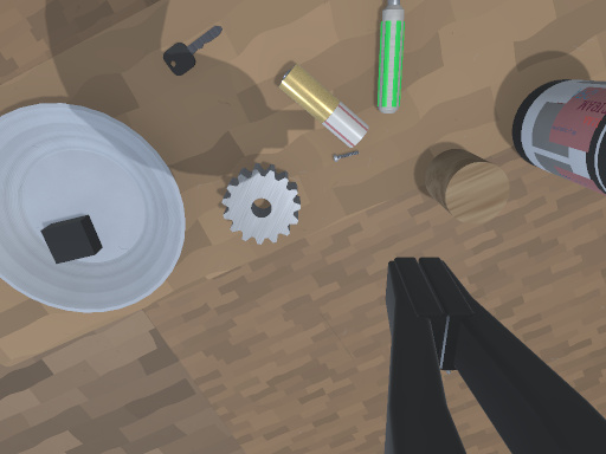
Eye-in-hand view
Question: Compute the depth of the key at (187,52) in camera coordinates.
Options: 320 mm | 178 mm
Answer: 320 mm

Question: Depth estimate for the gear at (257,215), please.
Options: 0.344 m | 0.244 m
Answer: 0.344 m

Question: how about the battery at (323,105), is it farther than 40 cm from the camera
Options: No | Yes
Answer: No

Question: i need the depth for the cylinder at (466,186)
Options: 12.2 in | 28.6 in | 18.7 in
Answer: 12.2 in

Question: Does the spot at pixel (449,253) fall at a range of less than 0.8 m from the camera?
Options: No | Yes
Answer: Yes

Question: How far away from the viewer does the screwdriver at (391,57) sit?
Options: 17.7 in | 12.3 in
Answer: 12.3 in

